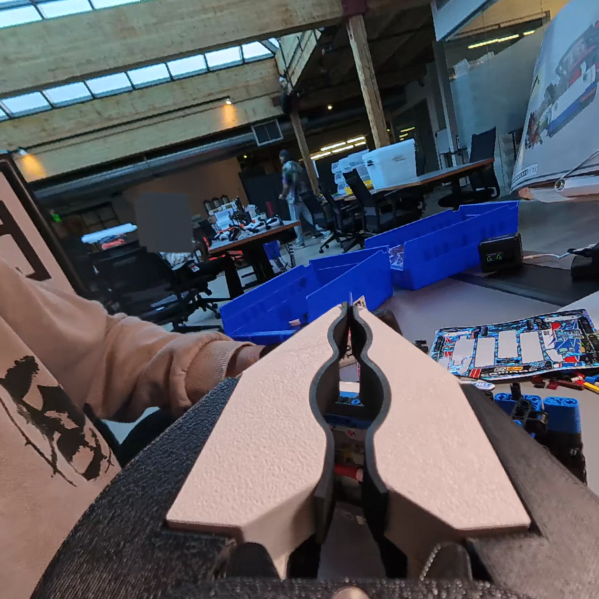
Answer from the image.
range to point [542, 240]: 298.1 centimetres.
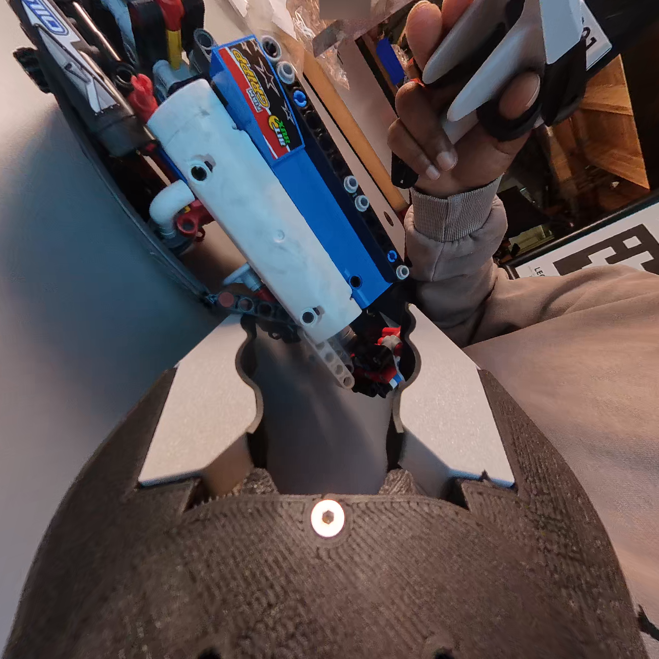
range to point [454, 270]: 31.0 centimetres.
